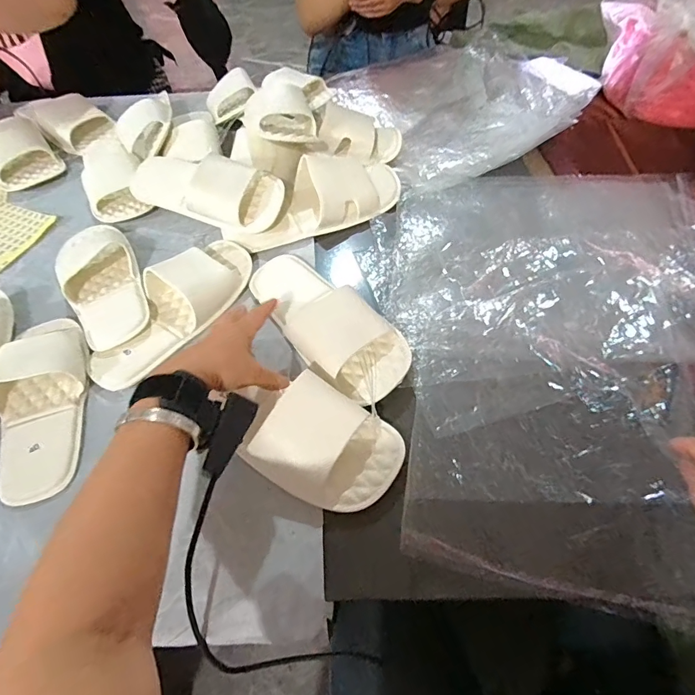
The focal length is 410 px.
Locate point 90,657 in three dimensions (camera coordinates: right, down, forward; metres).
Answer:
(-0.122, 0.146, 0.195)

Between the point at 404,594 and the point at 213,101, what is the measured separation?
829 millimetres

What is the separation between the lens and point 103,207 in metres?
0.660

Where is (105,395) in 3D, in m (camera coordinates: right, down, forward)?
(-0.282, 0.056, 0.478)

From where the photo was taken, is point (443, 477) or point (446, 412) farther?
point (446, 412)

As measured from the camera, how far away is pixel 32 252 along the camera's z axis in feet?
2.076

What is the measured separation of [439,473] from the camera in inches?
14.73

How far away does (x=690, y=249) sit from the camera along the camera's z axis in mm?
435

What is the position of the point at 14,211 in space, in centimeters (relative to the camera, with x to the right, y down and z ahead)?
(-55.7, -22.7, 68.7)

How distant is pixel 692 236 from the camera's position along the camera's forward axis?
44.2 cm

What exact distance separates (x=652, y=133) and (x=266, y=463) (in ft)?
2.712

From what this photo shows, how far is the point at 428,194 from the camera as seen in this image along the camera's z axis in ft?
2.031

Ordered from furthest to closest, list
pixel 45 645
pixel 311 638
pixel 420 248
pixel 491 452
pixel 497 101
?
1. pixel 497 101
2. pixel 420 248
3. pixel 491 452
4. pixel 311 638
5. pixel 45 645

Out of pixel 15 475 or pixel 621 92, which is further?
pixel 621 92

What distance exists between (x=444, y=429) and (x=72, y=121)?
0.889 metres

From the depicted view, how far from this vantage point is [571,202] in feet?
1.925

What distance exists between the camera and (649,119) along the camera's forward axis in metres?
0.719

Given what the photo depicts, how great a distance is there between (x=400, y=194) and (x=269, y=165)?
0.215 m

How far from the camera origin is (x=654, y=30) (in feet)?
2.106

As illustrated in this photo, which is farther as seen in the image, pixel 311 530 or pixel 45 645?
pixel 311 530

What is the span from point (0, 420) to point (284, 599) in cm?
37.1

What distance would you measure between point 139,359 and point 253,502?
228 millimetres

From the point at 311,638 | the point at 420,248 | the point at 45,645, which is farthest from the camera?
the point at 420,248
